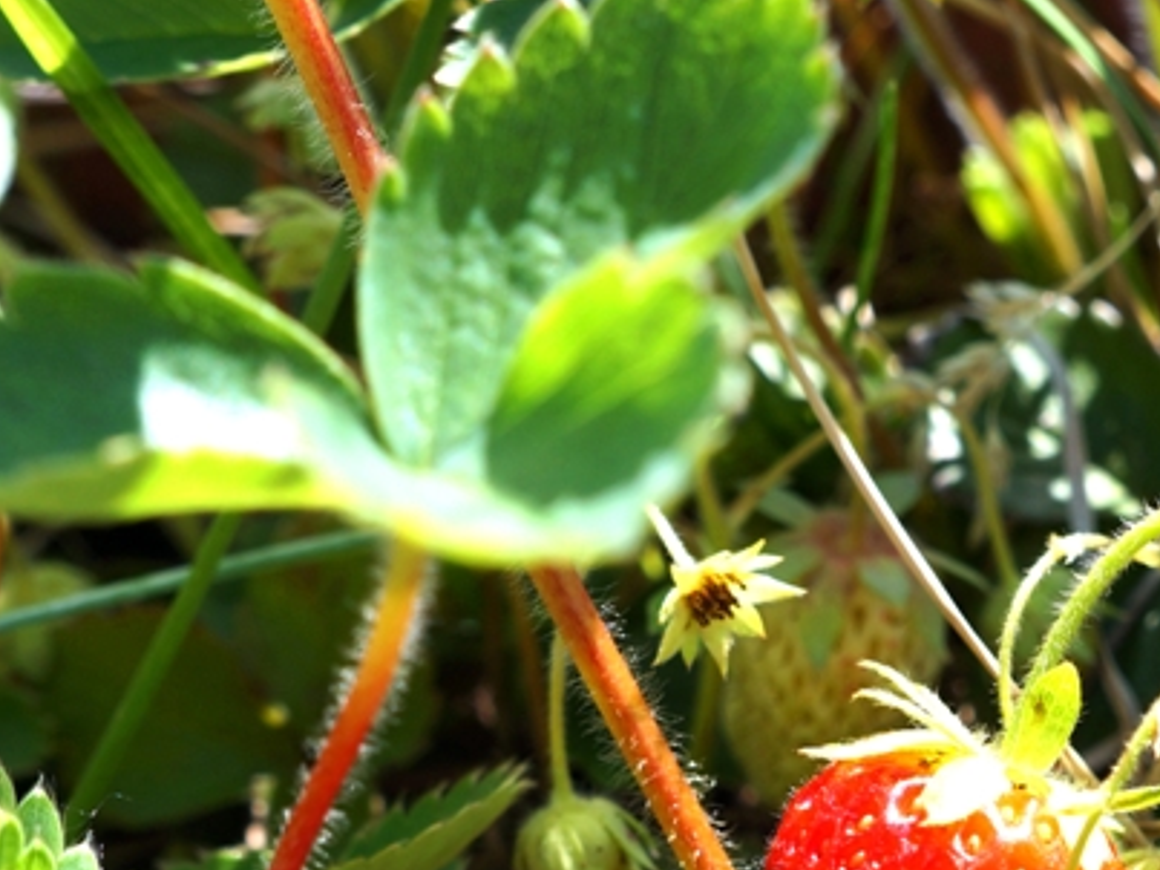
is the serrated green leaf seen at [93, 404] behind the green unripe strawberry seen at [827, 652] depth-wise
nope
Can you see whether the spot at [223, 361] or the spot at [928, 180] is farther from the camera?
spot at [928, 180]
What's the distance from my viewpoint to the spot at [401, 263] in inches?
7.6
